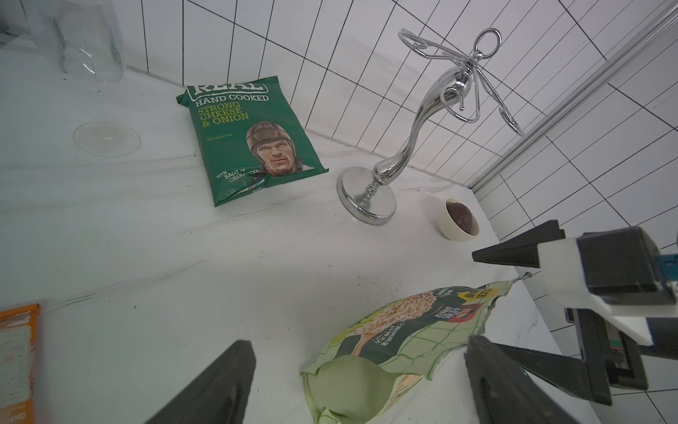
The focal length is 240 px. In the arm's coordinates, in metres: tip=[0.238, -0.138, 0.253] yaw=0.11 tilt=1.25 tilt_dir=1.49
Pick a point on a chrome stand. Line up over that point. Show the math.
Chrome stand: pixel (366, 193)
Spot straight below the gripper: (236, 404)
Gap right in the image ≈ 0.163 m
Gap up in the image ≈ 0.350 m
Image right, in the arm's axes = (cos(yaw), sin(yaw)) = (cos(0.11), sin(0.11)) = (0.994, 0.110)
Image up, in the arm's axes = (-sin(yaw), cos(yaw)) = (-0.110, 0.994)
Move = gap right * image right + gap up * image up = 0.163 * (0.994, 0.110) + 0.350 * (-0.110, 0.994) = (0.124, 0.366) m
New position = tip + move = (0.238, -0.138) + (0.124, 0.366) = (0.362, 0.228) m
Distance to move = sqrt(0.124^2 + 0.366^2) = 0.386 m
Lined up to begin with (within 0.02 m)? 0.386 >= 0.02, so no
